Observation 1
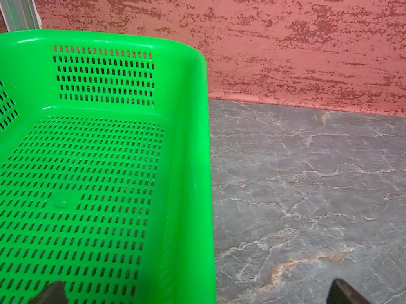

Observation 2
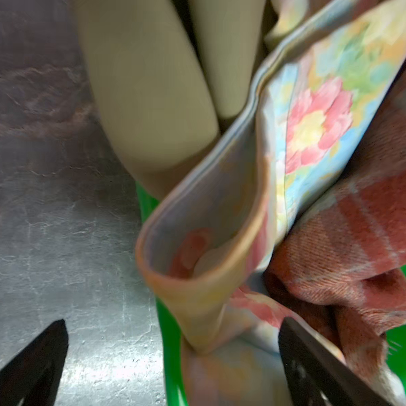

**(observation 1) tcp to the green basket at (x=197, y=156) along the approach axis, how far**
The approach-axis offset between the TCP and the green basket at (x=197, y=156) is 9.7 cm.

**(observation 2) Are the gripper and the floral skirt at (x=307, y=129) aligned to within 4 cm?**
no

